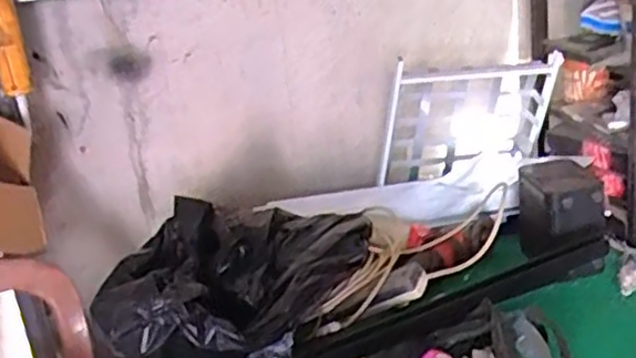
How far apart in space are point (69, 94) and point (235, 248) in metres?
0.489

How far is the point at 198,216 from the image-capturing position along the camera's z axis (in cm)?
119.8

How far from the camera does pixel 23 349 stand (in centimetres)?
156.4

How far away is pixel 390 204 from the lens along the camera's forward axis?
148.9 centimetres

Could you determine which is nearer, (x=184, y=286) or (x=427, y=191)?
(x=184, y=286)

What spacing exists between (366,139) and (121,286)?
0.660 meters

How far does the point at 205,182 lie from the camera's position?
1.577 metres

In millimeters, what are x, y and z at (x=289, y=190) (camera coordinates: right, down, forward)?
(-63, 24, 1617)

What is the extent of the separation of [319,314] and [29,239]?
19.05 inches

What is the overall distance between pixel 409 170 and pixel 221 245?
615mm

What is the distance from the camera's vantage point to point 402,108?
5.088 feet

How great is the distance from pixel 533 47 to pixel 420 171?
0.400 m

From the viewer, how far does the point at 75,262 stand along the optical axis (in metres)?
1.526

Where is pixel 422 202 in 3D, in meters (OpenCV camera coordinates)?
(0.222, 0.049, 1.487)

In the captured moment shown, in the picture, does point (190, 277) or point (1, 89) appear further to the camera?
point (1, 89)

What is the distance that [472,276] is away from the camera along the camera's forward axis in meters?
1.315

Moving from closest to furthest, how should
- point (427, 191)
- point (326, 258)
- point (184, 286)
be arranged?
point (184, 286) < point (326, 258) < point (427, 191)

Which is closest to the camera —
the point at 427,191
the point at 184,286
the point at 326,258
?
the point at 184,286

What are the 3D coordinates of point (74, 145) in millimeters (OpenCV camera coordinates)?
(-486, -69, 1462)

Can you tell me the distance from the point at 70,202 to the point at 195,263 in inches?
19.80

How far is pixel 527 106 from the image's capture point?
1596 millimetres

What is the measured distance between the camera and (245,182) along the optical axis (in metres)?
1.590

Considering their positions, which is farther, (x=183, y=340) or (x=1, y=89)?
(x=1, y=89)
